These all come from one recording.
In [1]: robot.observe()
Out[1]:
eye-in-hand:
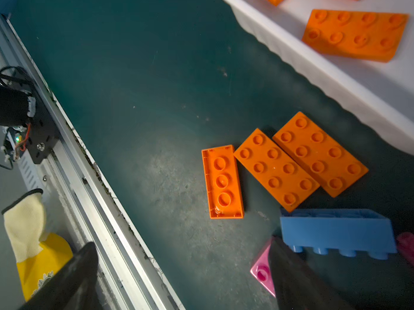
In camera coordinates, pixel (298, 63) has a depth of 16.1 cm.
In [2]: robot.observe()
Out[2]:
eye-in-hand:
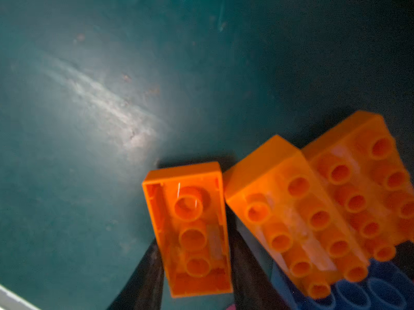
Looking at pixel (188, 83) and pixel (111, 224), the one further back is pixel (111, 224).
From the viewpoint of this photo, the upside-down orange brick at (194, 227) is 7.6 cm away.
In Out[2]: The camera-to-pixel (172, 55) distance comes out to 6.6 cm.
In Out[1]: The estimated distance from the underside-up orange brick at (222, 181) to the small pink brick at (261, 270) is 7.5 cm.
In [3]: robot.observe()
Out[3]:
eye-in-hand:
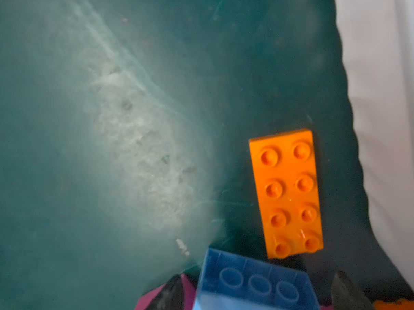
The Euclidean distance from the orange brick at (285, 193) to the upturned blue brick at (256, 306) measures 5.4 cm.
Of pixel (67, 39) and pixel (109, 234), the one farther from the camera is pixel (109, 234).
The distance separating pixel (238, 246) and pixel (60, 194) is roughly 10.1 cm.
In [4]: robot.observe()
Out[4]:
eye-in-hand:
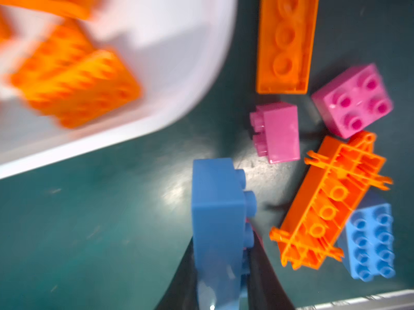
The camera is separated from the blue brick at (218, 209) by 6.4 cm.
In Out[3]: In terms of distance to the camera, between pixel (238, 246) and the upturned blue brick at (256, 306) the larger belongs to pixel (238, 246).
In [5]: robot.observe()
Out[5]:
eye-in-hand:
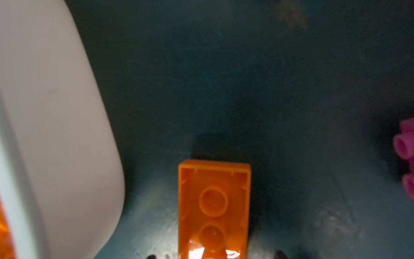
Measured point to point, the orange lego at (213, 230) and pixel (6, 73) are 9.1 cm apart.
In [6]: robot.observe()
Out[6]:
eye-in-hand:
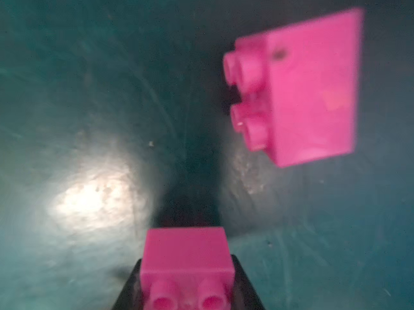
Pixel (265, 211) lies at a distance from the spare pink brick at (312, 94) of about 6.3 cm.
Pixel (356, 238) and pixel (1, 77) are 16.8 cm apart.
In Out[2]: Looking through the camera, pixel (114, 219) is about 9.2 cm away.
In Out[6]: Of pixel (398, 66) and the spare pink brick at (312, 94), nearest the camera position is the spare pink brick at (312, 94).
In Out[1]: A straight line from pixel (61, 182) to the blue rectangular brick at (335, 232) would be 34.7 cm long.
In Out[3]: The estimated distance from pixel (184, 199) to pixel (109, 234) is 4.8 cm.
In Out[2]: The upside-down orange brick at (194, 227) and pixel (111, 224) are 5.0 cm apart.
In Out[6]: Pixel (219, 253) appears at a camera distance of 8.5 cm.
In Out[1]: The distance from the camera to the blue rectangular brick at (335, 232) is 15.8 cm.
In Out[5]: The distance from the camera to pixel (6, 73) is 6.2 cm.
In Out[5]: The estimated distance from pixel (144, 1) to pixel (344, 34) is 9.1 cm.
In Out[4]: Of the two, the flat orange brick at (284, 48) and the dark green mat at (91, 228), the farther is the dark green mat.
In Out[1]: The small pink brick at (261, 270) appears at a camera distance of 17.9 cm.
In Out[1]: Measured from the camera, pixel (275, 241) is 10.1 cm away.
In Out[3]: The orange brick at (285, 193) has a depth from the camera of 11.4 cm.
